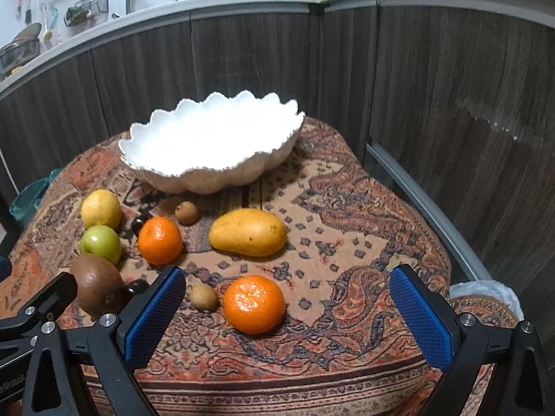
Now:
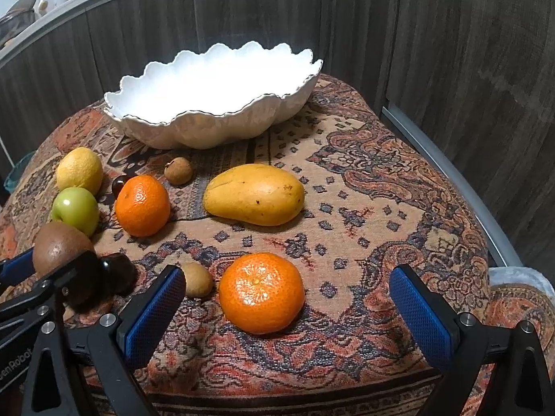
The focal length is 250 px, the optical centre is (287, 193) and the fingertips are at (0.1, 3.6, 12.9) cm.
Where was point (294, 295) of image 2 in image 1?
[276, 304]
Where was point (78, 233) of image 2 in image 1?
[107, 263]
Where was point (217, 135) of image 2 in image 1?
[217, 184]
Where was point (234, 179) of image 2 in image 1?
[232, 221]
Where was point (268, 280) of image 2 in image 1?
[257, 294]
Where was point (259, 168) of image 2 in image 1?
[252, 212]
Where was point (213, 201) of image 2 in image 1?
[216, 238]
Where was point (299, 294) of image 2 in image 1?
[280, 304]
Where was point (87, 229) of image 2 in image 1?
[113, 259]
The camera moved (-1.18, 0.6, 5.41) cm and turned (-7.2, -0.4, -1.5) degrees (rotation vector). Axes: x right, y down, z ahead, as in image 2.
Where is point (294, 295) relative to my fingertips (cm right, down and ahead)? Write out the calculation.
In image 1: (276, 304)
Lens distortion: too large to triangulate
Estimated depth ≈ 11.5 cm
Right of the camera ≈ 0.4 cm
Down from the camera ≈ 5.0 cm
From the fingertips = (right, down, depth) − fingertips = (0.4, 5.0, 11.5) − (0.1, 3.6, 12.9) = (0.3, 1.4, -1.4) cm
Between the fingers? yes
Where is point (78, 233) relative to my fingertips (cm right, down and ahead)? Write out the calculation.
In image 1: (107, 263)
Lens distortion: too large to triangulate
Estimated depth ≈ 12.4 cm
Right of the camera ≈ -14.2 cm
Down from the camera ≈ 2.7 cm
From the fingertips = (right, down, depth) − fingertips = (-14.2, 2.7, 12.4) − (0.1, 3.6, 12.9) = (-14.3, -0.9, -0.5) cm
Between the fingers? no
